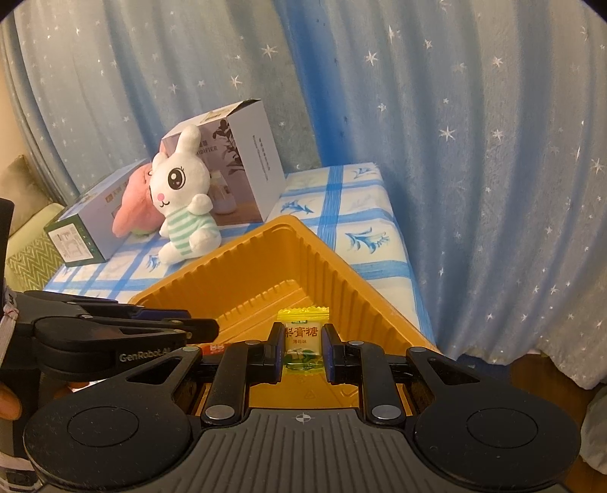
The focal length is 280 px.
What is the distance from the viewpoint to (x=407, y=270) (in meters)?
0.31

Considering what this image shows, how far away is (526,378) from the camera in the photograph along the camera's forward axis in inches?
29.99

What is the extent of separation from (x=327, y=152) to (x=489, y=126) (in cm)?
34.0

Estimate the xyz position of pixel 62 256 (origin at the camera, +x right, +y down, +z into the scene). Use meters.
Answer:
(-0.609, -0.014, 0.529)

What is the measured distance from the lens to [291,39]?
1.399 feet

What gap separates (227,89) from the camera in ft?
1.61

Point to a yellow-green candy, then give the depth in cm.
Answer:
(303, 333), 14.1 cm

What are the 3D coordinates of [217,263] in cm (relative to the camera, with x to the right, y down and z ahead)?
(-9.1, 0.1, 29.7)

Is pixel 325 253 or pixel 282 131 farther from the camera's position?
pixel 282 131

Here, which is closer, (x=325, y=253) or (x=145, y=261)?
(x=325, y=253)

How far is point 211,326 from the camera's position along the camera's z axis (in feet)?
0.67

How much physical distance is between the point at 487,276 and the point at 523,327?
314mm

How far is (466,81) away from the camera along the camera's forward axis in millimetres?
354

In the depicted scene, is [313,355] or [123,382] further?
[313,355]

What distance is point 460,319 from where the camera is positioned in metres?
0.70

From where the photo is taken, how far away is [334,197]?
0.47m

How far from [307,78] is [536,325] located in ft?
3.07

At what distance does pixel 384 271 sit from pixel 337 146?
368 millimetres

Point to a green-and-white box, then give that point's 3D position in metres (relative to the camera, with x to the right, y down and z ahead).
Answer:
(83, 227), at (-0.444, -0.071, 0.449)
